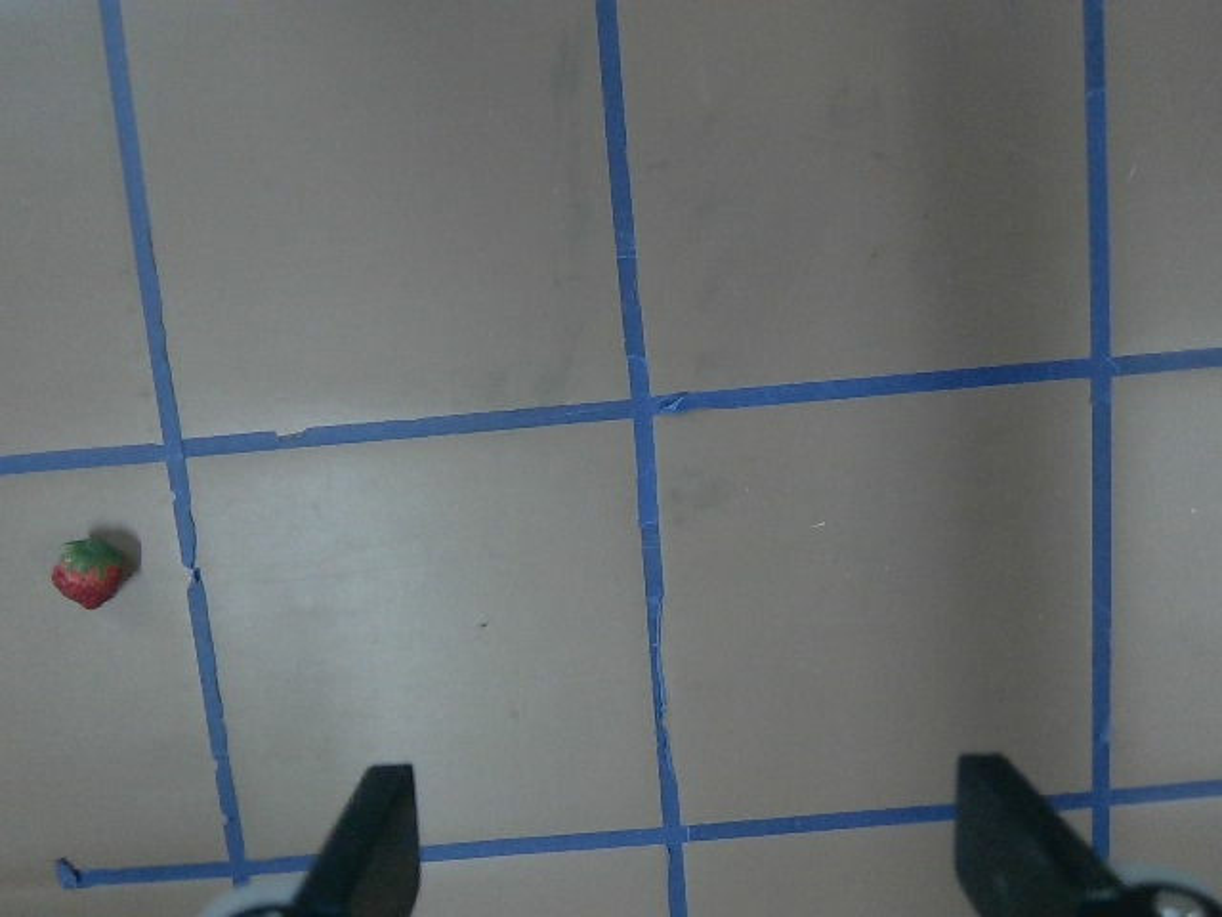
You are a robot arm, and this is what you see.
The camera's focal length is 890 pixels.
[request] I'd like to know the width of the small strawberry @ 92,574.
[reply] It measures about 3 centimetres.
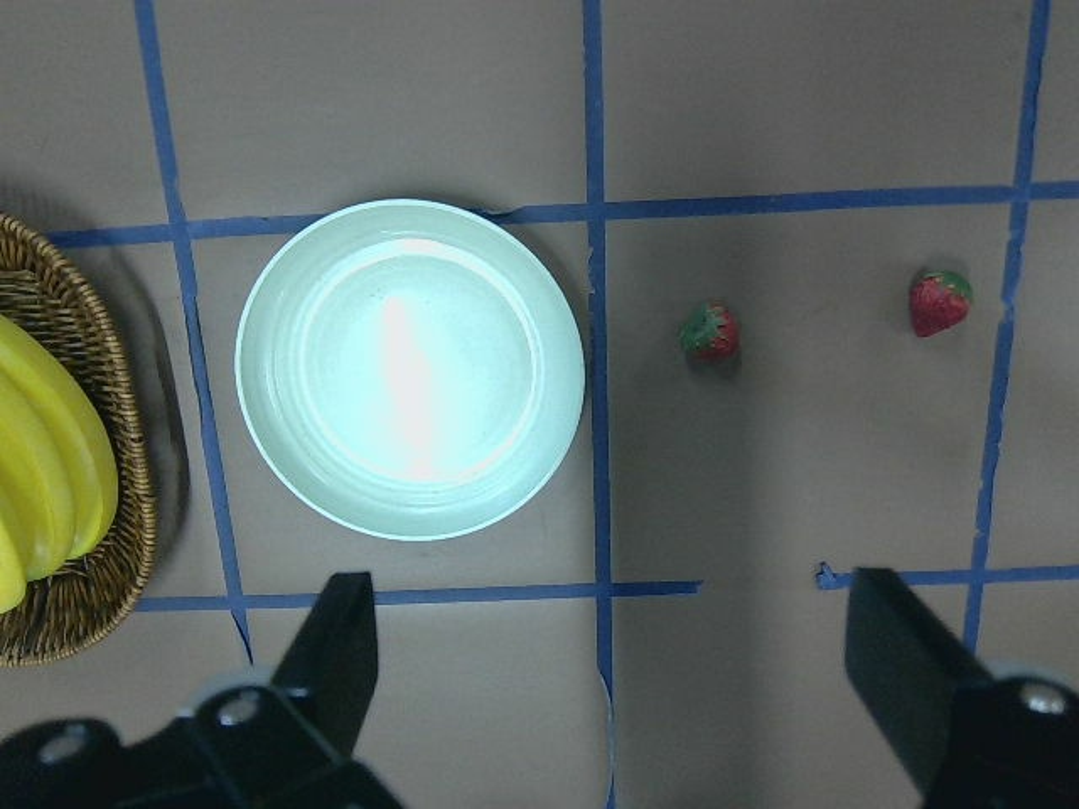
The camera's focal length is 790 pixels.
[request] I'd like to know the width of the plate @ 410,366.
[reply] It measures about 20 centimetres.
